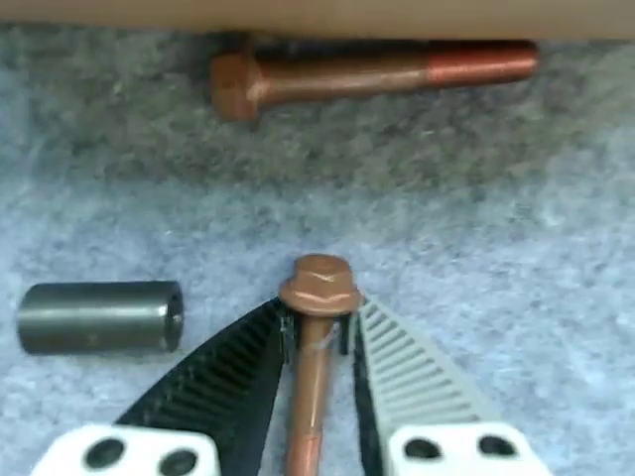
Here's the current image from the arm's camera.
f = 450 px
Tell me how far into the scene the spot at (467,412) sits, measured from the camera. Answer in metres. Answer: About 0.083 metres
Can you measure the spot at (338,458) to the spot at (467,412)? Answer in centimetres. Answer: About 6.3 centimetres
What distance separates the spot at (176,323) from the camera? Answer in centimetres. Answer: About 11.3 centimetres
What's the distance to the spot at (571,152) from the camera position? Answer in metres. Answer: About 0.114 metres
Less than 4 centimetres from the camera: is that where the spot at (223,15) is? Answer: No
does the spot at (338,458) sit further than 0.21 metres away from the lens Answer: No
